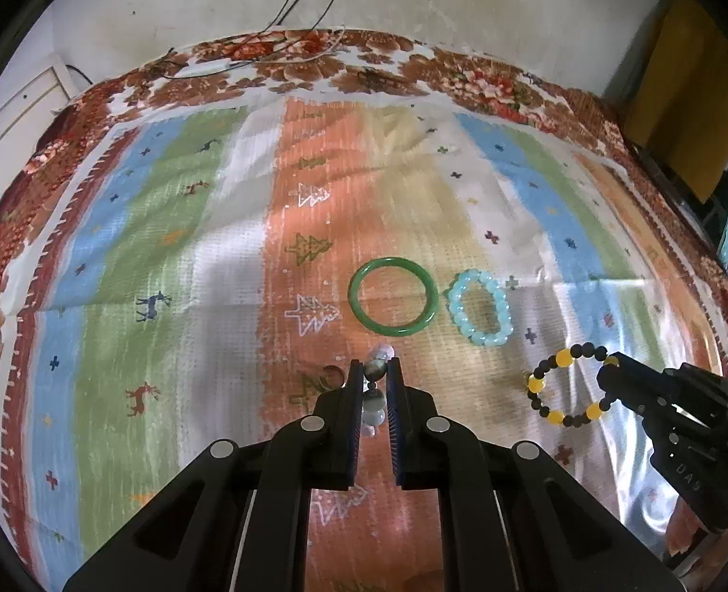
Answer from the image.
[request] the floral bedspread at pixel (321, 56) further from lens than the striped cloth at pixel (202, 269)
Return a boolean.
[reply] True
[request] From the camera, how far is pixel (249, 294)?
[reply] ~8.9 inches.
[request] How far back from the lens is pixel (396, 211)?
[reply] ~11.7 inches.
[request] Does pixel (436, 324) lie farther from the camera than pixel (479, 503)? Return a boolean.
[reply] True
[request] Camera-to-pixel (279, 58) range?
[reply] ~20.0 inches.
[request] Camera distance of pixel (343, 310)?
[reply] ~9.1 inches.
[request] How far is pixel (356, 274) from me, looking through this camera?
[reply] ~9.8 inches.
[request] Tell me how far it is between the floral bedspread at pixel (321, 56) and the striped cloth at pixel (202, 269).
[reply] ~24.9 inches.
